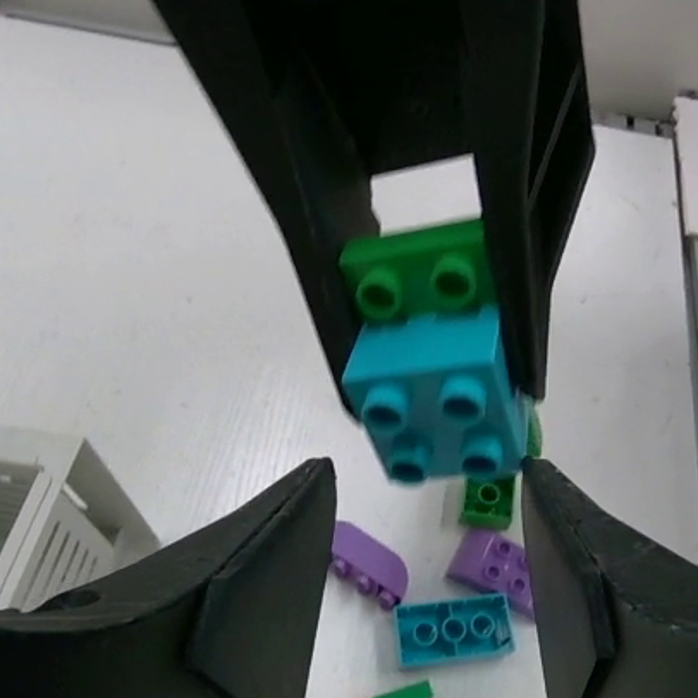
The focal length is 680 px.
length the joined teal-and-green brick at [430, 269] please
In cm, please. Number only. 3.0
Ignore everything else; how wide is the joined teal-and-green brick at [430, 269]? In cm, please. Number only. 1.7
Nearer to camera: the purple brick at [365, 561], or the joined teal-and-green brick at [430, 269]? joined teal-and-green brick
What's the distance from my viewpoint to the green brick at [487, 501]? In cm, please. Number only. 42.2
